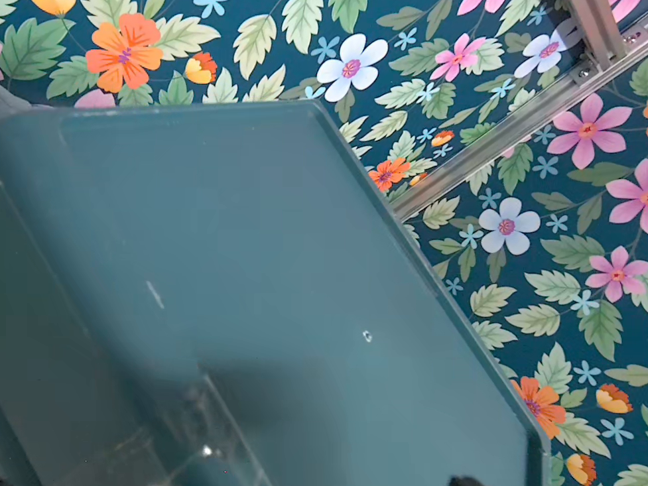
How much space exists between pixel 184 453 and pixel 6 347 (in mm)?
63

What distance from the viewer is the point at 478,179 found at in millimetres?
843

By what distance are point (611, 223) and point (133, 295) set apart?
2.524ft

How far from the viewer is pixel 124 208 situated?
0.358 feet

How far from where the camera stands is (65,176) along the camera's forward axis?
10.0cm

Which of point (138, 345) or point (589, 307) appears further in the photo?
point (589, 307)

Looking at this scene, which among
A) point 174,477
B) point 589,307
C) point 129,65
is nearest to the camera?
point 174,477

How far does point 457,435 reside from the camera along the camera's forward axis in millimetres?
193

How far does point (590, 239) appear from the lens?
0.739 m

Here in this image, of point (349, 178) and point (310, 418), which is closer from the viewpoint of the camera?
point (310, 418)

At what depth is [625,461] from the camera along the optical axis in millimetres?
693

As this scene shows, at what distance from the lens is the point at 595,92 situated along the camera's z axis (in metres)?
0.752

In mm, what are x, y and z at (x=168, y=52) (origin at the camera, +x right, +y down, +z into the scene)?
(-161, -181, 430)

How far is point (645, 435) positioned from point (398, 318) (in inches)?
25.77

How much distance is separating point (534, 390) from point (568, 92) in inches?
16.91

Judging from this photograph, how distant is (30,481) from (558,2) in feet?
2.300

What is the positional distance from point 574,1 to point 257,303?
0.598m

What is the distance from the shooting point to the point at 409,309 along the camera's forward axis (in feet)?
0.702

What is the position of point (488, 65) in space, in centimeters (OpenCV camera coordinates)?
(21.4, -22.6, 66.1)

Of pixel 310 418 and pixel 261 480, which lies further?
pixel 310 418

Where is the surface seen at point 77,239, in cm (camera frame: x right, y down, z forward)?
(-5.8, -0.1, 9.5)

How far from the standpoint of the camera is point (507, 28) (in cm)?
61.2

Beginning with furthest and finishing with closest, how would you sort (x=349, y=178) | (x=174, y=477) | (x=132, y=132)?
1. (x=349, y=178)
2. (x=132, y=132)
3. (x=174, y=477)
